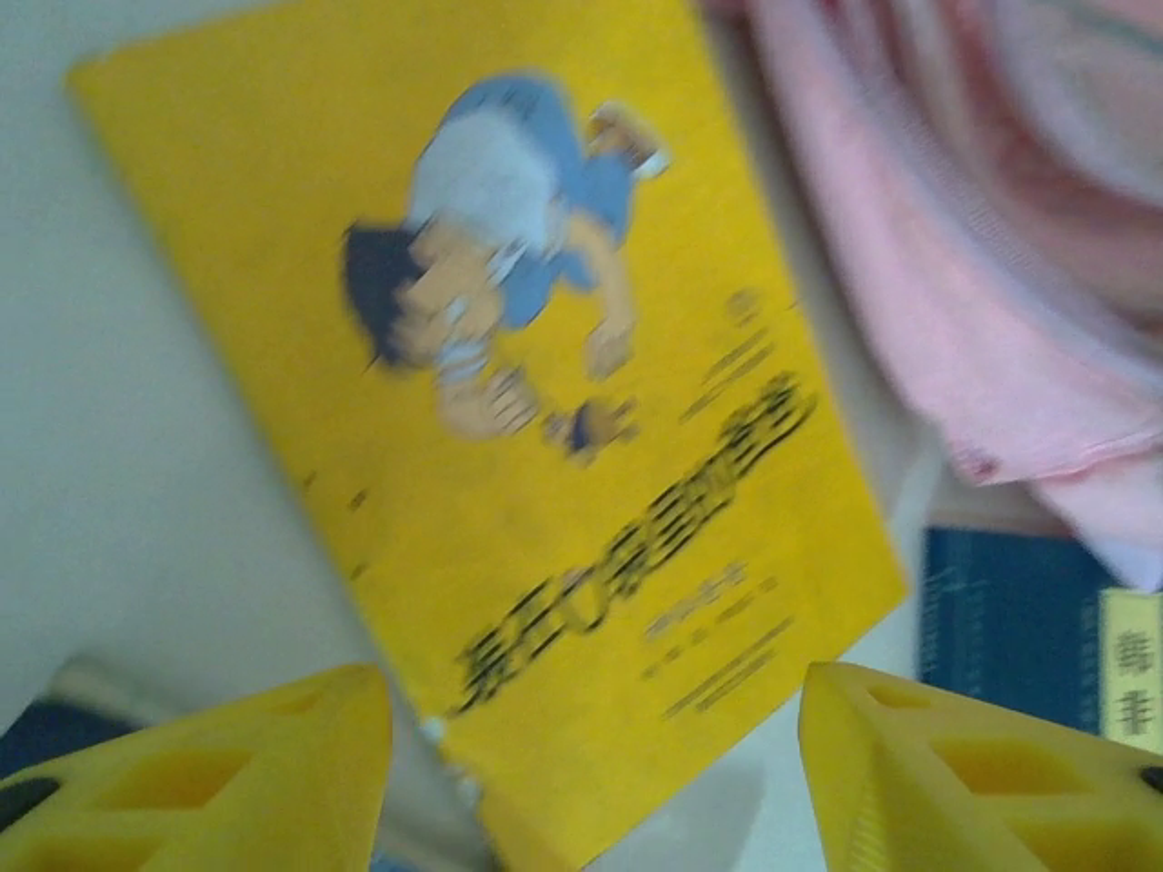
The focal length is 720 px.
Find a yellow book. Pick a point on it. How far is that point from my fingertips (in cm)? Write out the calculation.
Where the fingertips would meet: pixel (594, 700), depth ≈ 9.4 cm
Yellow book: pixel (466, 237), depth ≈ 17.1 cm
Forward = object depth − fingertip depth = 17.1 − 9.4 = 7.7 cm
Right of the fingertips ≈ -2.9 cm
Down from the fingertips ≈ -8.2 cm
Straight-line distance = √(forward² + right² + down²) = √(7.7² + (-2.9)² + (-8.2)²) = 11.6 cm
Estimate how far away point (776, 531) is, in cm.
20.4
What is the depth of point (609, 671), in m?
0.181
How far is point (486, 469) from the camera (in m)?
0.172
